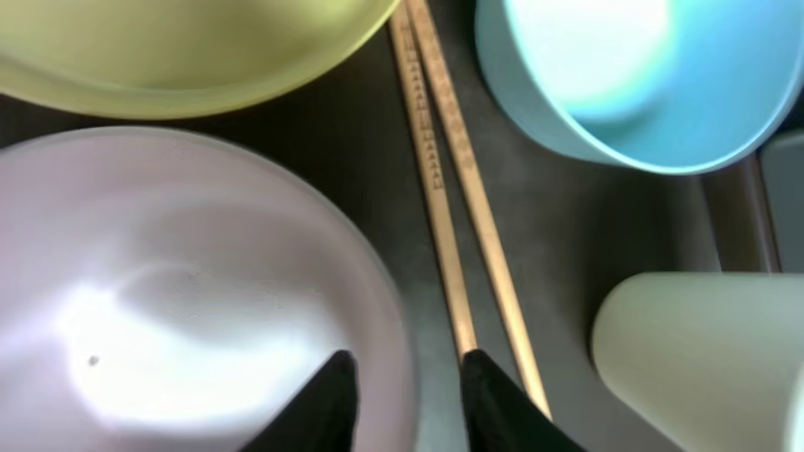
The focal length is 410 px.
The axial distance from the jaws to the light blue bowl at pixel (x=733, y=88) is 0.088 m.
In this image, the light blue bowl at pixel (x=733, y=88) sits on the gripper's right.
The up/down move of the end effector in its own frame that lines it up with the light blue bowl at pixel (x=733, y=88) is 0.052 m up.
